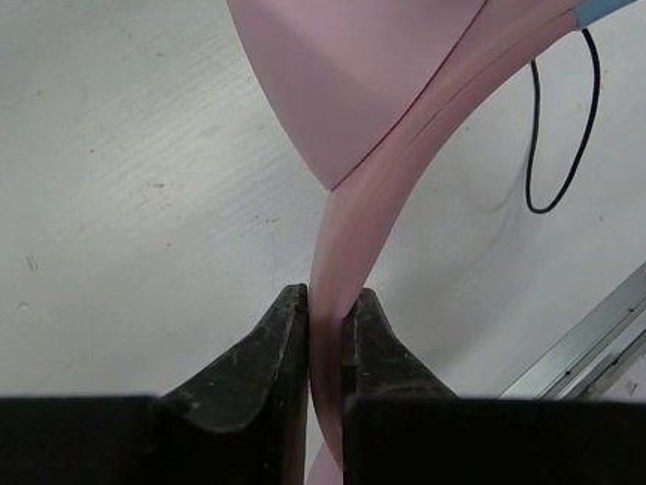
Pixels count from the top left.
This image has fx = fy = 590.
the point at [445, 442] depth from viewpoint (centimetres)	3.1
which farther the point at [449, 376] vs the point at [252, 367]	point at [449, 376]
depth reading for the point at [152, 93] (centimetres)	28.8
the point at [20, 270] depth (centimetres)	27.2
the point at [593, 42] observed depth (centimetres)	35.1
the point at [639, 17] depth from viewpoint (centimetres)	36.0
